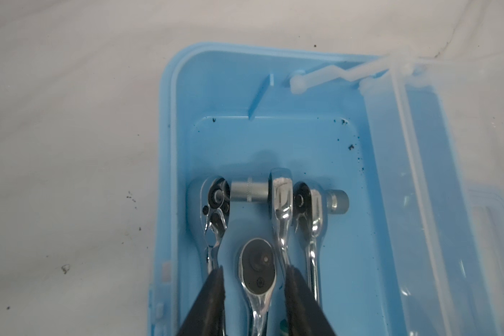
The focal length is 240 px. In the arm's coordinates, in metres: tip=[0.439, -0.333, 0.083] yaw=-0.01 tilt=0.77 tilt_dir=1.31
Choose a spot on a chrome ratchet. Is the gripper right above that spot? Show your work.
Chrome ratchet: pixel (256, 257)
Going straight down, the gripper lands at: (230, 260)
Gap right in the picture ≈ 0.015 m
Gap up in the picture ≈ 0.002 m
Picture right, in the arm's axes = (cos(yaw), sin(yaw)) = (cos(-0.01), sin(-0.01)) = (1.000, -0.010)
Picture up, in the arm's axes = (-sin(yaw), cos(yaw)) = (0.010, 1.000)
Move = gap right * picture right + gap up * picture up = 0.015 * (1.000, -0.010) + 0.002 * (0.010, 1.000) = (0.015, 0.002) m
New position = tip + move = (0.439, -0.333) + (0.015, 0.002) = (0.454, -0.331) m
Distance to move = sqrt(0.015^2 + 0.002^2) = 0.015 m
Lined up (within 0.02 m)? 0.015 < 0.02, so yes
